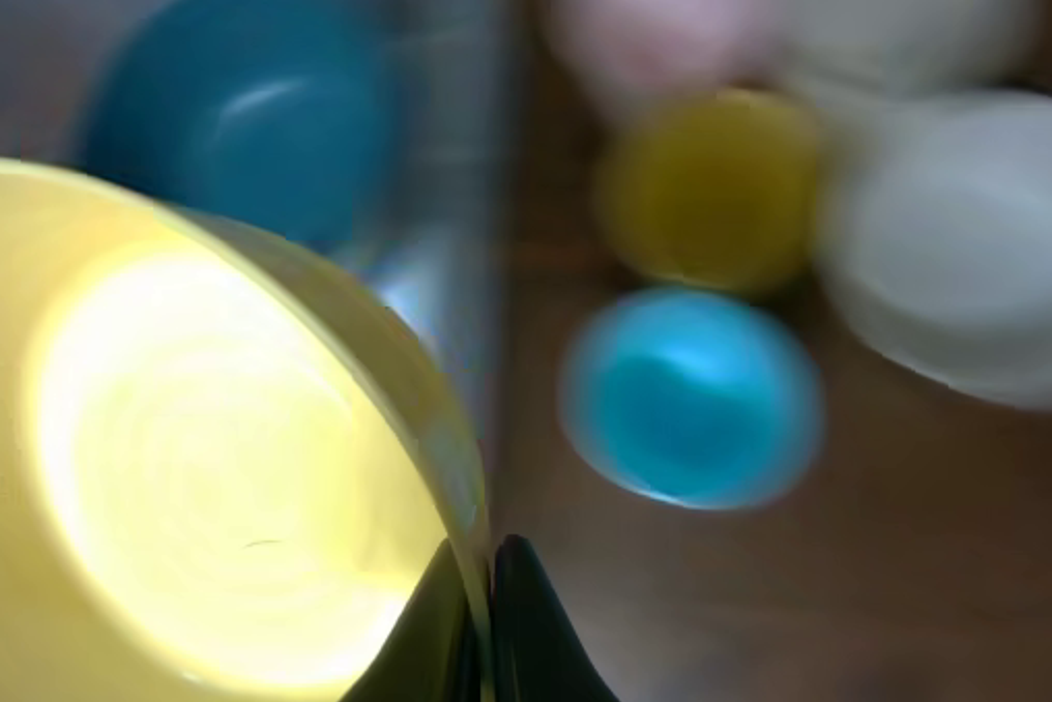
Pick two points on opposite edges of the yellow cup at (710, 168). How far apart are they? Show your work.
True span ~ 7.6 cm
Edges: (689, 285), (724, 91)
Span in the image = sqrt((724 - 689)**2 + (285 - 91)**2) = 197 px
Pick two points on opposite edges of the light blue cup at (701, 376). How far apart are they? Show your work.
True span ~ 7.6 cm
Edges: (660, 500), (727, 300)
Span in the image = sqrt((727 - 660)**2 + (500 - 300)**2) = 211 px
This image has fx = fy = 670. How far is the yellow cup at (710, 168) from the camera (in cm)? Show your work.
Distance = focal length * true span / span in the image = 670 * 7.6 / 197 = 25.8 cm
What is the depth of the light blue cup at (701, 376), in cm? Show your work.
Distance = focal length * true span / span in the image = 670 * 7.6 / 211 = 24.1 cm
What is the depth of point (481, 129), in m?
0.368
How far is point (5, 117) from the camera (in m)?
0.471
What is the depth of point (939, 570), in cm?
27.8
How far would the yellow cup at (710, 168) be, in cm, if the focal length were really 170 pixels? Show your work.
Distance = focal length * true span / span in the image = 170 * 7.6 / 197 = 6.6 cm
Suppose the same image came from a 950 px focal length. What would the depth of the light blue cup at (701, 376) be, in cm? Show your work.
Distance = focal length * true span / span in the image = 950 * 7.6 / 211 = 34.2 cm
